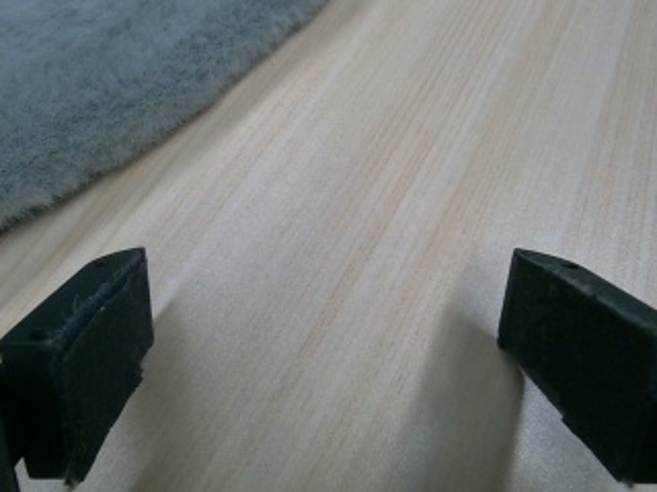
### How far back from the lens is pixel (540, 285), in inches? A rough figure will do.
3 in

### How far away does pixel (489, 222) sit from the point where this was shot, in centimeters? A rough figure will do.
12 cm

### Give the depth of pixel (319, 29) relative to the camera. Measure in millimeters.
157 mm

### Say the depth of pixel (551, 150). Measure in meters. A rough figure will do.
0.14 m

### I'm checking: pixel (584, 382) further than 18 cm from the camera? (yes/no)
no

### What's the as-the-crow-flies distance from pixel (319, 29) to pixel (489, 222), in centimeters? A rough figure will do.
9 cm

